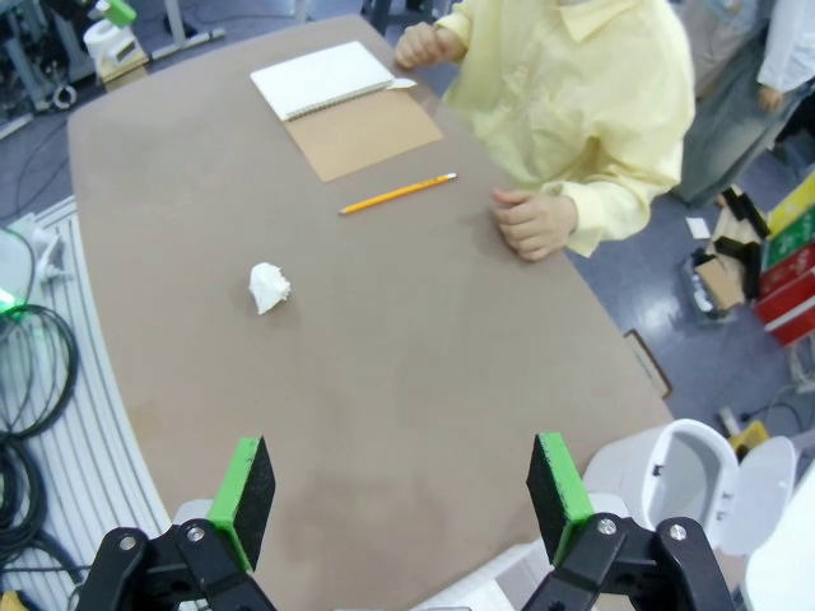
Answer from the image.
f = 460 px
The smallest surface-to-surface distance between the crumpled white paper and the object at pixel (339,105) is 15.7 centimetres.
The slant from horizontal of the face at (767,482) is 83 deg.
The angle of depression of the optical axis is 64 deg.
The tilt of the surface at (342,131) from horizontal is 0 deg.
